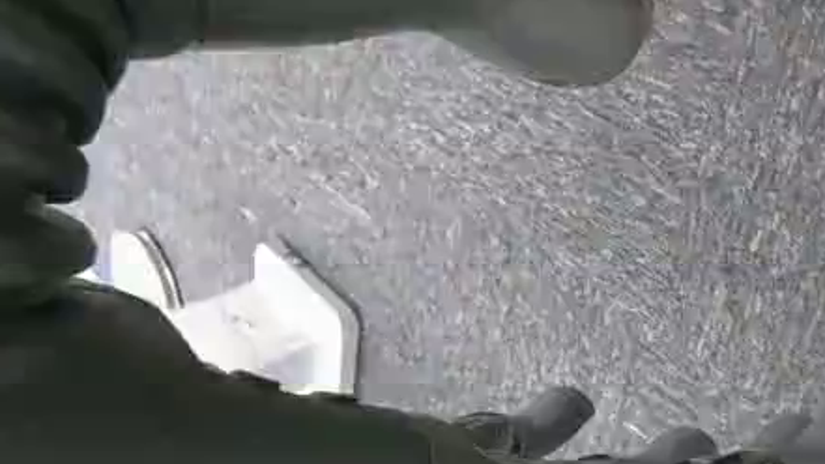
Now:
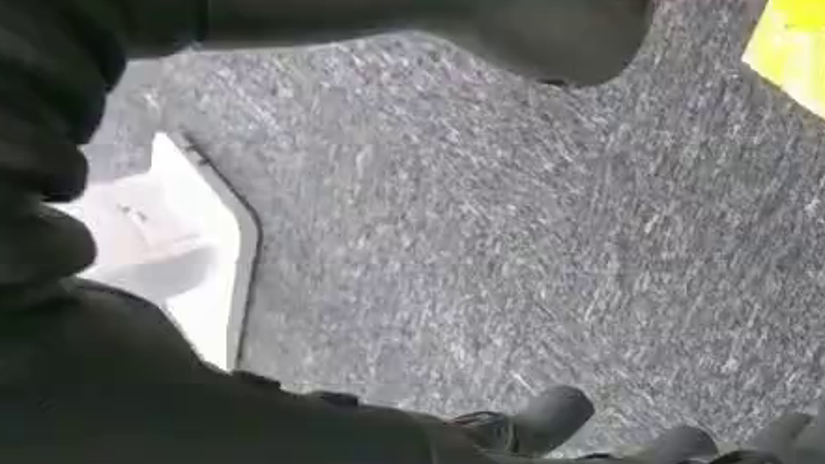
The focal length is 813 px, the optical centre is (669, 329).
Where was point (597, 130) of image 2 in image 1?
[687, 156]
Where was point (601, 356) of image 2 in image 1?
[719, 391]
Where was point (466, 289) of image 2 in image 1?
[569, 345]
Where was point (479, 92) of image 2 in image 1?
[562, 143]
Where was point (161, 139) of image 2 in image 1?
[262, 250]
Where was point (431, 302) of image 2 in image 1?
[535, 364]
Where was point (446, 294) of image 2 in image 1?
[549, 354]
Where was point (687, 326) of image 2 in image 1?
[809, 343]
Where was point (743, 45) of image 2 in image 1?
out of view
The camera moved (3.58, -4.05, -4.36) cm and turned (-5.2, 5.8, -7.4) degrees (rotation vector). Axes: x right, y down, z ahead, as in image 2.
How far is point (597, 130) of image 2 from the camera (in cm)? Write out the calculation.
Match in image 1: (687, 156)
Lens distortion: small
Corrected for the turn = (687, 156) rotated by (5.2, -5.8, 7.4) degrees = (632, 75)
Shift in y = 75 - 130 = -55 px
Pixels from centre = 75 - 329 = -254 px
Depth = (focal length × move down - pixels from centre × move ahead) / shift = (813 × (-4.05) - (-254) × (-4.36)) / (-55) = (-3292.65 - 1107.44) / (-55) = -4400.09 / (-55) = 80.0 cm
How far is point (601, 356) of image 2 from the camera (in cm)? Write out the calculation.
Match in image 1: (719, 391)
Lens distortion: small
Corrected for the turn = (719, 391) rotated by (5.2, -5.8, 7.4) degrees = (633, 318)
Shift in y = 318 - 356 = -38 px
Pixels from centre = 318 - 329 = -11 px
Depth = (focal length × move down - pixels from centre × move ahead) / shift = (813 × (-4.05) - (-11) × (-4.36)) / (-38) = (-3292.65 - 47.96) / (-38) = -3340.61 / (-38) = 87.9 cm
